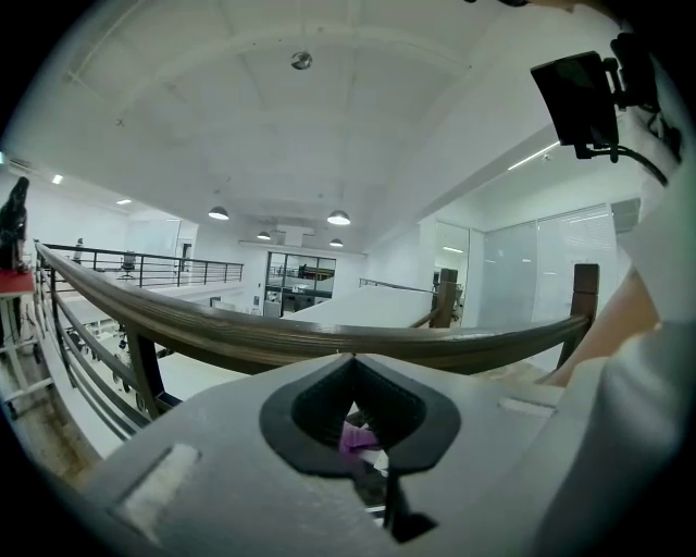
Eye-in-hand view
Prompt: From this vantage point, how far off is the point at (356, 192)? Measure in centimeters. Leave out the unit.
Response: 438.7

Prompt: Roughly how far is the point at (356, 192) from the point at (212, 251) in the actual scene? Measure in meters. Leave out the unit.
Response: 5.560

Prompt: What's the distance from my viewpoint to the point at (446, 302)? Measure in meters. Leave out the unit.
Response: 1.667

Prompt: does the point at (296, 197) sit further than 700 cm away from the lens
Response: No.

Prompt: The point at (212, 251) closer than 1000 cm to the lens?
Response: Yes.

